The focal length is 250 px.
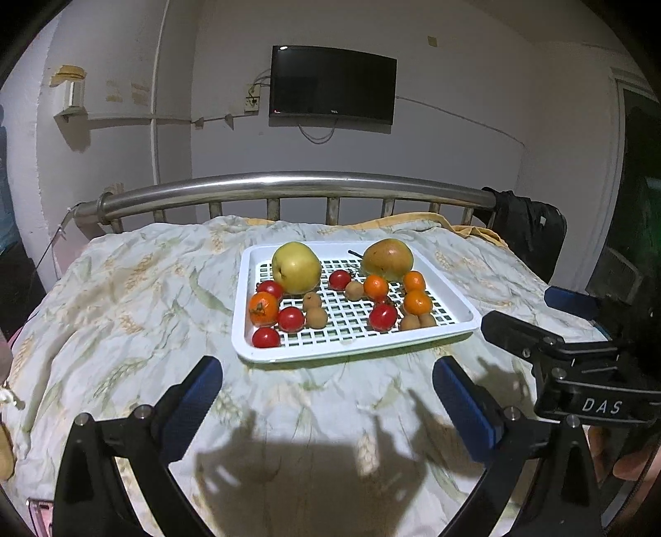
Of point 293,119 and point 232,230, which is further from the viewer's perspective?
point 293,119

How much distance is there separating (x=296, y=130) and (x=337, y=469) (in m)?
1.591

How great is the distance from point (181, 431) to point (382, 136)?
173.4cm

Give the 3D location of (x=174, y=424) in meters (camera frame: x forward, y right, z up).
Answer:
(0.063, -0.050, -0.045)

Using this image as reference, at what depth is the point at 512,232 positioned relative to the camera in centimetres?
65.3

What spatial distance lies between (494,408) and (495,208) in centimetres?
80.7

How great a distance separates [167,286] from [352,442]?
0.344m

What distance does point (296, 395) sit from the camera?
0.758ft

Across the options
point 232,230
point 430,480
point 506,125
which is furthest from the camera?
point 506,125

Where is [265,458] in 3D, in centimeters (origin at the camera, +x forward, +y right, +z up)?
(17.2, -5.1, -14.4)

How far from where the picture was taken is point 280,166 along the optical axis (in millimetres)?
1437

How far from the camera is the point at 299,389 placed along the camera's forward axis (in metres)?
0.238

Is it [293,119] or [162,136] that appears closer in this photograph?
[162,136]

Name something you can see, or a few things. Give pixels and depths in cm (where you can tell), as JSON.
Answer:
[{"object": "wall-mounted television", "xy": [333, 85], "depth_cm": 112.7}, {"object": "yellow-green apple", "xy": [296, 267], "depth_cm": 32.2}, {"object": "reddish-green mango", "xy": [388, 258], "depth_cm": 37.4}, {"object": "steel rail", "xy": [289, 186], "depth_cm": 51.9}, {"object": "white slotted tray", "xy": [455, 285]}]

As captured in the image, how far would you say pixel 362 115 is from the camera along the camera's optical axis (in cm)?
125.9

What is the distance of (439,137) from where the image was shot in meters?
1.452

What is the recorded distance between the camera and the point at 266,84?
111.1cm

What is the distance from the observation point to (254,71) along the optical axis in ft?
3.433
